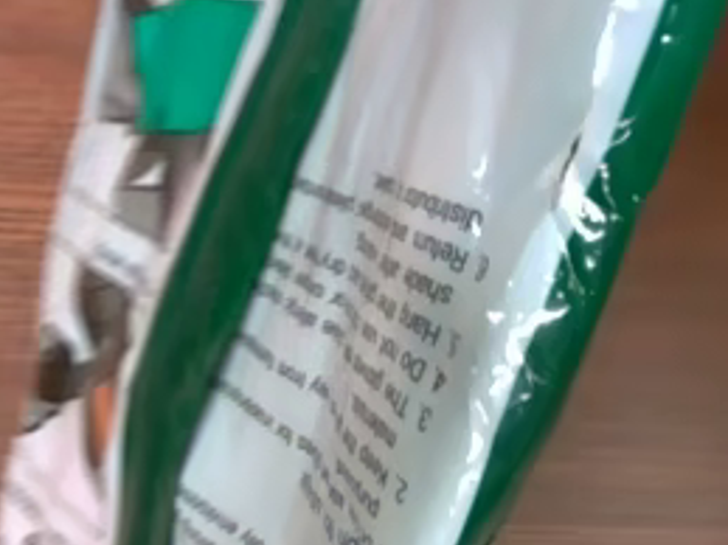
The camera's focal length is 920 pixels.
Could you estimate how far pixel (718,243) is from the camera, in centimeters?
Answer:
About 30.8 centimeters from the camera.
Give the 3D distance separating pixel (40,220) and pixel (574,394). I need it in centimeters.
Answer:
About 17.0 centimeters apart.
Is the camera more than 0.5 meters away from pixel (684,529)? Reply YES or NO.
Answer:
NO
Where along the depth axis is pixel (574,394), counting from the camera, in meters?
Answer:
The camera is 0.290 meters from pixel (574,394).
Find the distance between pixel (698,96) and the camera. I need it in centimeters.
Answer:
Depth: 31.3 centimeters.
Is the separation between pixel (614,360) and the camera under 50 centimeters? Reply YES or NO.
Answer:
YES
